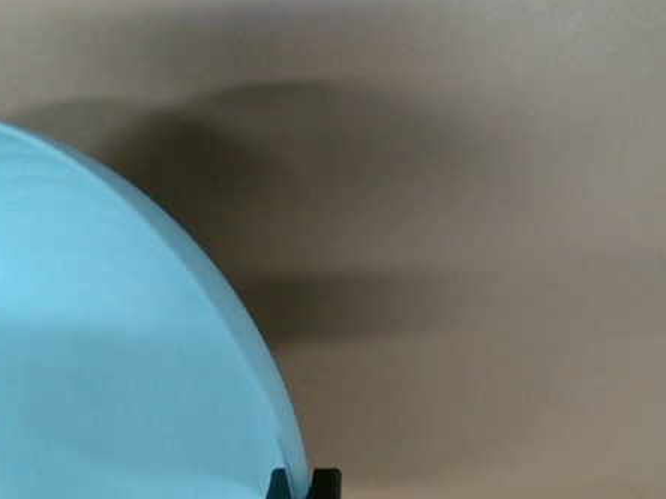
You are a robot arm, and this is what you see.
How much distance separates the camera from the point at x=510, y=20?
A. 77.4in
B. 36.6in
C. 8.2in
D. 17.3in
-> C
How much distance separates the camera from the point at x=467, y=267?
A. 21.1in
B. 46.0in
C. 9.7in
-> C
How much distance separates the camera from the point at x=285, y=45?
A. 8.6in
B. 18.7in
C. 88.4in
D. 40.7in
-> A
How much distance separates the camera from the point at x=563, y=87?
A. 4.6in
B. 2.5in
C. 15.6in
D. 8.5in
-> D
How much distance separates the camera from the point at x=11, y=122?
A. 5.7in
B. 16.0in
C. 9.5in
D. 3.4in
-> C
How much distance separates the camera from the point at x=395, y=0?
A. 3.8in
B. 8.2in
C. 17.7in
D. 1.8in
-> B
